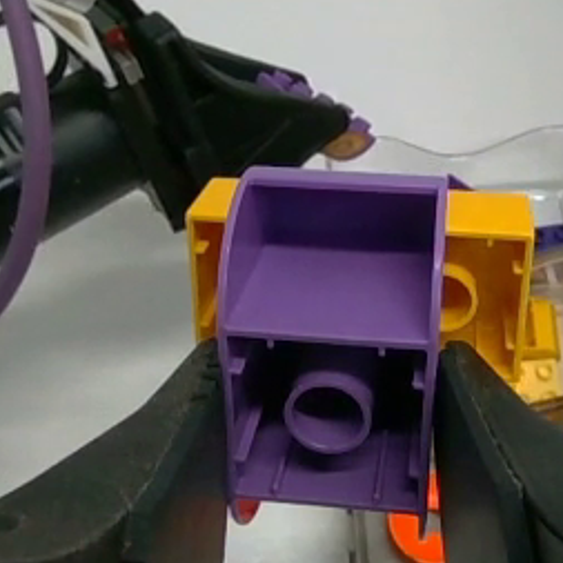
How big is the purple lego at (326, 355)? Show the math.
Actual span ≈ 5.1 cm
Edge pixels: (318, 504), (336, 175)
Span in the image = sqrt((336 - 318)^2 + (504 - 175)^2) = 329 px
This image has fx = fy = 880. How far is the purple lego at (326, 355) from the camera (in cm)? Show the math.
Depth = focal length * actual span / span in the image = 880 * 5.1 / 329 = 13.6 cm
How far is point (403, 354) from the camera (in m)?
0.14
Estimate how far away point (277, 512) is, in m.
0.46
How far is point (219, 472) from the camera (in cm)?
11.4
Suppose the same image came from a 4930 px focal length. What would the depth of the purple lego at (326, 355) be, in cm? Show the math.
Depth = focal length * actual span / span in the image = 4930 * 5.1 / 329 = 76.4 cm
